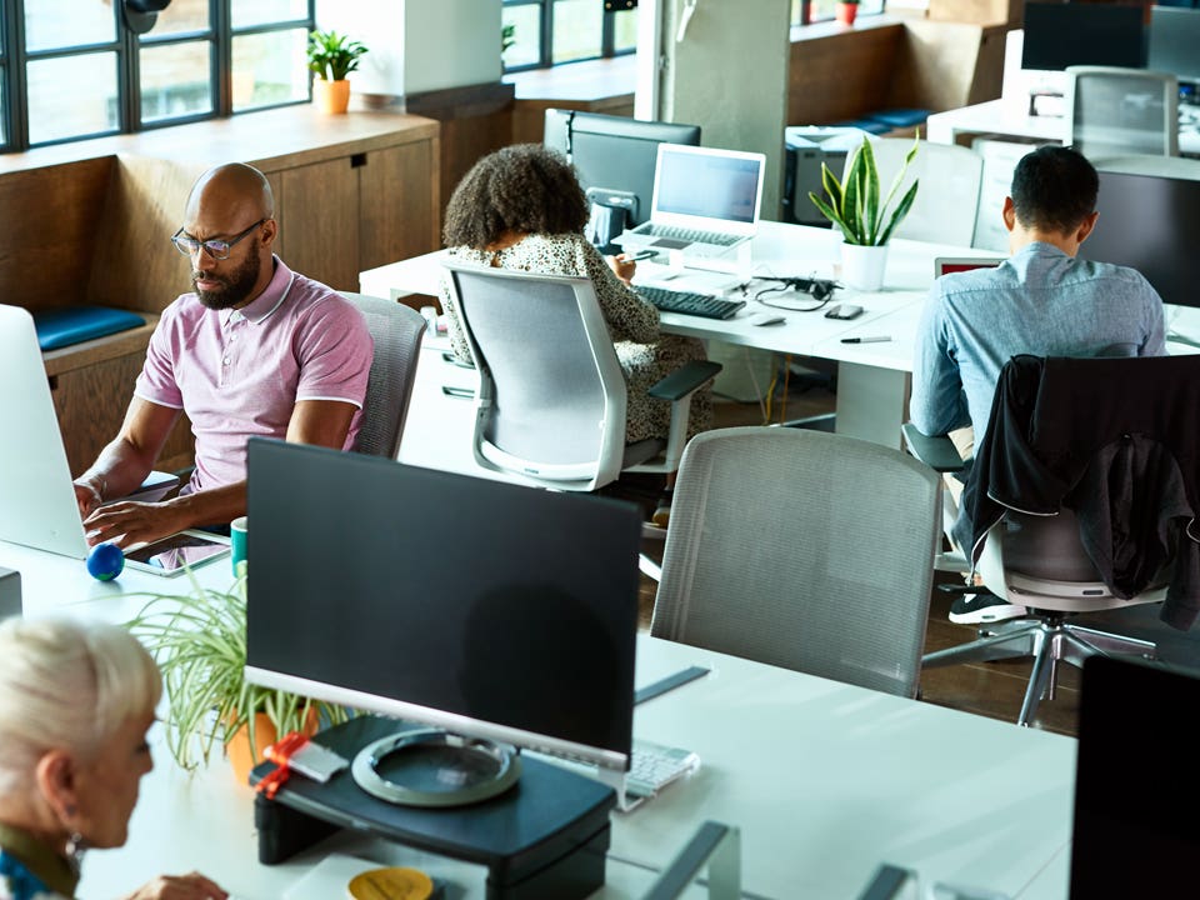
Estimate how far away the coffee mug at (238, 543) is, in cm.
251.6
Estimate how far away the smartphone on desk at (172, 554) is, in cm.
298.4
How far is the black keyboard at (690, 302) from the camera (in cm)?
445.3
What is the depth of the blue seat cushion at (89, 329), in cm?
541.8
